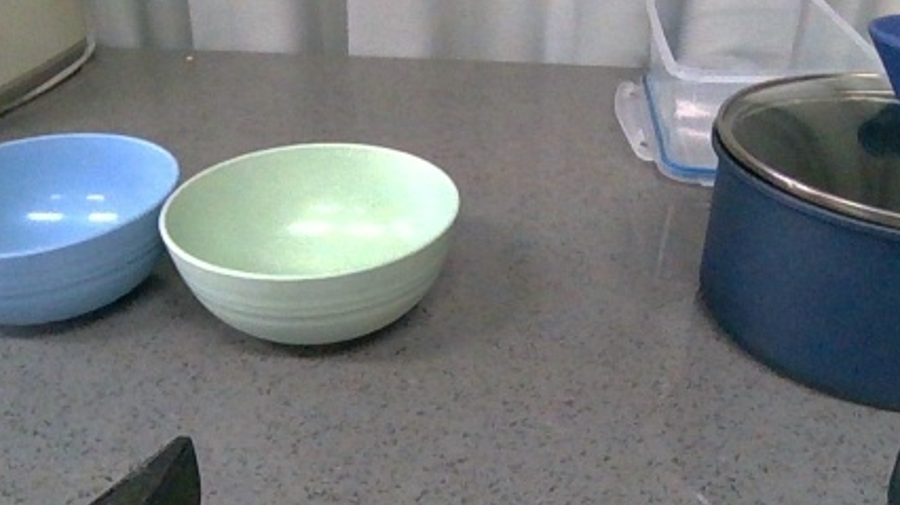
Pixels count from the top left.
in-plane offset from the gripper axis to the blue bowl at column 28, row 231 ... left 9 in, then down 5 in
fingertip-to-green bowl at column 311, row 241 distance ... 14 in
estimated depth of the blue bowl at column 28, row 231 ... 17 in
